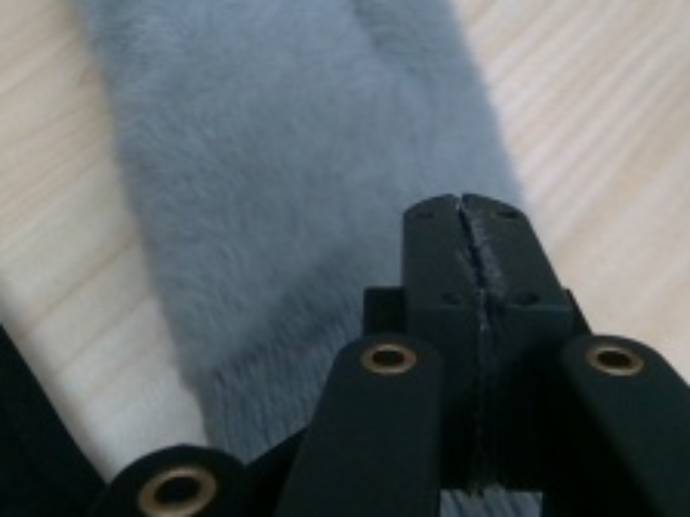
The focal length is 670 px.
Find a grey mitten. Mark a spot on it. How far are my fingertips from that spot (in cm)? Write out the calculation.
Where the fingertips would meet: pixel (457, 254), depth ≈ 11.4 cm
Grey mitten: pixel (303, 109), depth ≈ 16.9 cm
Forward = object depth − fingertip depth = 16.9 − 11.4 = 5.5 cm
Right of the fingertips ≈ -3.4 cm
Down from the fingertips ≈ -3.3 cm
Distance = √(forward² + right² + down²) = √(5.5² + (-3.4)² + (-3.3)²) = 7.3 cm
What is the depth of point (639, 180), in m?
0.186
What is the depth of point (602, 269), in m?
0.173
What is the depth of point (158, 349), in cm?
15.7
